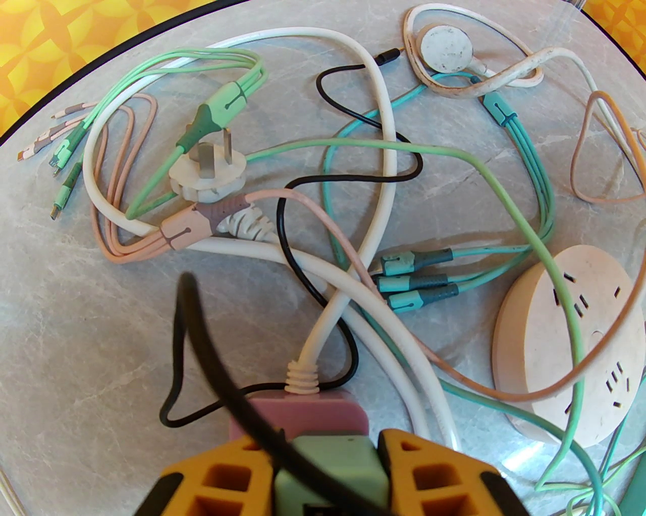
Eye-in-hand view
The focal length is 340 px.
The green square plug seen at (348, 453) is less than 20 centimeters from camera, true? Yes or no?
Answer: yes
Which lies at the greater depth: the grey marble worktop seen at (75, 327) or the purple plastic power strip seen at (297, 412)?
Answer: the grey marble worktop
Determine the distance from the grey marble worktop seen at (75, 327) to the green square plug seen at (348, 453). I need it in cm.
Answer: 15.5 centimeters
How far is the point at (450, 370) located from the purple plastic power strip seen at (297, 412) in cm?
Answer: 7.1 centimeters
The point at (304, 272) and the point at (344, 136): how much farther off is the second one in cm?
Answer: 2.7 centimeters
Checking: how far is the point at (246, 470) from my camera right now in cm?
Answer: 6.8 centimeters
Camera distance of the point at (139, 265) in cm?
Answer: 15.1 centimeters
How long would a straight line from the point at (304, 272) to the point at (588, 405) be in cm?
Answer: 14.8 centimeters
